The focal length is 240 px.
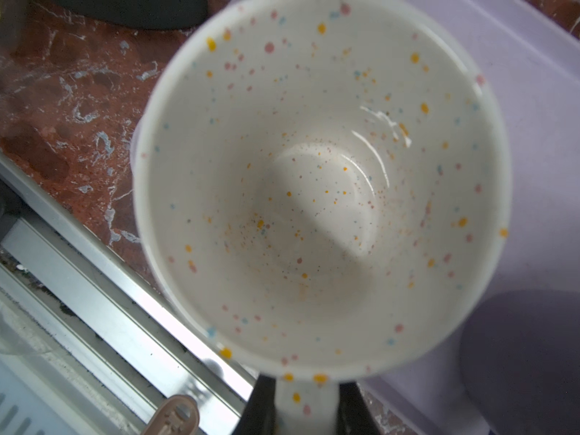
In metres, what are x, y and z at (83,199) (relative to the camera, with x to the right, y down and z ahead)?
(-0.135, -0.011, 0.169)

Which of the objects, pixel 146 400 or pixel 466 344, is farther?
pixel 146 400

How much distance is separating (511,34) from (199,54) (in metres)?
0.195

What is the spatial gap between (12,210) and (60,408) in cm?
12.1

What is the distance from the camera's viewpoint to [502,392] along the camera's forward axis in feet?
0.328

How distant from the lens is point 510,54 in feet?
0.484

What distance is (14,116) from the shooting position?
17.6 cm

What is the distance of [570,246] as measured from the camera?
13.9 centimetres

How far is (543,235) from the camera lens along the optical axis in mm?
141

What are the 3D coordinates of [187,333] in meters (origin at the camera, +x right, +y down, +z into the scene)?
(-0.064, 0.068, 0.158)

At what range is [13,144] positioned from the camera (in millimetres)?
175

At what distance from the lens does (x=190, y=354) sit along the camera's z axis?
0.159 meters

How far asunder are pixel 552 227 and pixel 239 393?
0.701ft

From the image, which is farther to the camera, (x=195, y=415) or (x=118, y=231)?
(x=118, y=231)

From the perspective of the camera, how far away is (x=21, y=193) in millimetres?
171

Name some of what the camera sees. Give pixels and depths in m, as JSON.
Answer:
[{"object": "speckled white cup", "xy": [321, 180], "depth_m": 0.141}]

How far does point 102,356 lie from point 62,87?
169 mm

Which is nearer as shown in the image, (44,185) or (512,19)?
(512,19)
